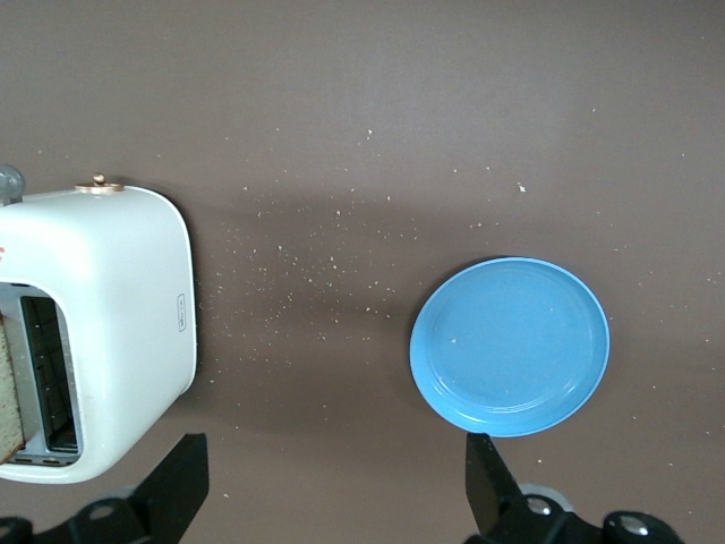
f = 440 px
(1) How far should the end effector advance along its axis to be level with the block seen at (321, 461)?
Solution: This photo doesn't show any block.
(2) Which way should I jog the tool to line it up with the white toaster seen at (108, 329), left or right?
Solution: Left, as far as I can tell.
